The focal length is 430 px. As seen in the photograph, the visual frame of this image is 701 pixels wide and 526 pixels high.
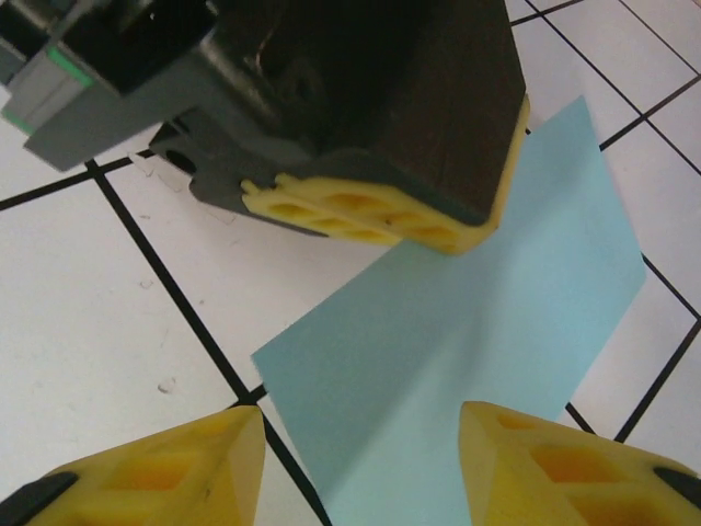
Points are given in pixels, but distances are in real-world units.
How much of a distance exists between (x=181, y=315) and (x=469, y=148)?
110 millimetres

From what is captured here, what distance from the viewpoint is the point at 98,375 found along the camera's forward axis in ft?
0.42

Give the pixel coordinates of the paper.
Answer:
(471,307)

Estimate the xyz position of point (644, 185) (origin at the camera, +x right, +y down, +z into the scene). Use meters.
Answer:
(0.171, -0.048, 0.249)

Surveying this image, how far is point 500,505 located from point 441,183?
0.172 feet

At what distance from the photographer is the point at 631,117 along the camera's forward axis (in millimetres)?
275

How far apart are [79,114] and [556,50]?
0.30 metres

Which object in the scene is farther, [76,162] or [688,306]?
[688,306]

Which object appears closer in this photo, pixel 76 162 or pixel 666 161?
pixel 76 162

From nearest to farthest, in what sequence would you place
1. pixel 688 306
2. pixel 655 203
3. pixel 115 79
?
pixel 115 79 → pixel 688 306 → pixel 655 203

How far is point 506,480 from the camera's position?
6.5cm

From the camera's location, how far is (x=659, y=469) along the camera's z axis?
0.06 meters

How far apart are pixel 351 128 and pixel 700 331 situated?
0.776 feet

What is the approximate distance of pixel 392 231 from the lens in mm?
92

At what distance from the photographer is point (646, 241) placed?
228 millimetres

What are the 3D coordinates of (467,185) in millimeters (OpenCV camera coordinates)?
(20, -14, 74)

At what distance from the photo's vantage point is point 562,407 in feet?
0.56

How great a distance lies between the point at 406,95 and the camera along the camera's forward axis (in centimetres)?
6.2
